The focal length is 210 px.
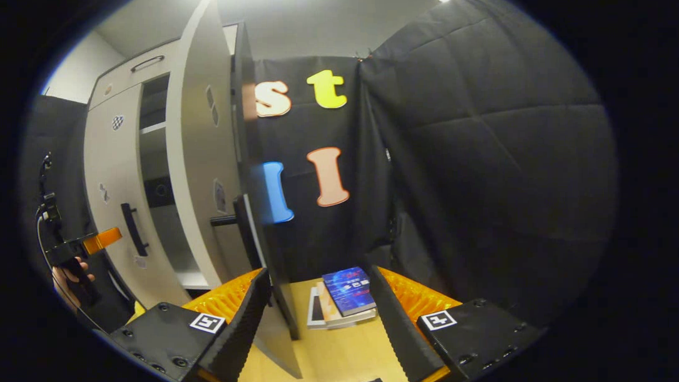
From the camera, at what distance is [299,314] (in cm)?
61.0

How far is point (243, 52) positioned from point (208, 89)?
0.278 metres

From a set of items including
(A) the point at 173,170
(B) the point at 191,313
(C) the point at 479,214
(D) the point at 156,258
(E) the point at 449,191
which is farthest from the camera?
(E) the point at 449,191

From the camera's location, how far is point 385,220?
100.9 cm

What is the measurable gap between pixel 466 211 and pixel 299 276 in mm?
839

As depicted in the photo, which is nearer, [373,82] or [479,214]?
[479,214]

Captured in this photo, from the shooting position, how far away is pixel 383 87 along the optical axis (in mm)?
835

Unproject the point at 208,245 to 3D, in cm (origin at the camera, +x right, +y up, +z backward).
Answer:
(-10.6, -5.2, -13.5)

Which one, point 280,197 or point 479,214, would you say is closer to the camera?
point 479,214

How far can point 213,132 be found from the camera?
0.644ft

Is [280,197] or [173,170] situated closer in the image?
[173,170]

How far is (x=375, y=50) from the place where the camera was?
0.825m

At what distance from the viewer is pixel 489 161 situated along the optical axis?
0.448 metres

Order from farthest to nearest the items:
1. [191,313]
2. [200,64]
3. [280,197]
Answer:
[280,197] > [200,64] > [191,313]

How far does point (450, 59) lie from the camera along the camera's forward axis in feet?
1.470

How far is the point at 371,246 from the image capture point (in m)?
1.031

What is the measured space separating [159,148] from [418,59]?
3.216 ft

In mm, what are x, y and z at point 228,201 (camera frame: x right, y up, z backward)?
(-145, -16, -236)

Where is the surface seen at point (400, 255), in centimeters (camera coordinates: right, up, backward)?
(32.1, -37.3, -95.8)

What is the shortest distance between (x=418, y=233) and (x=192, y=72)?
39.47 inches

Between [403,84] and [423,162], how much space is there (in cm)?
38.2

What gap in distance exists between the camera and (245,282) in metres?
0.114

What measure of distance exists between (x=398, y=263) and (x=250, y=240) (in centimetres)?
96.8
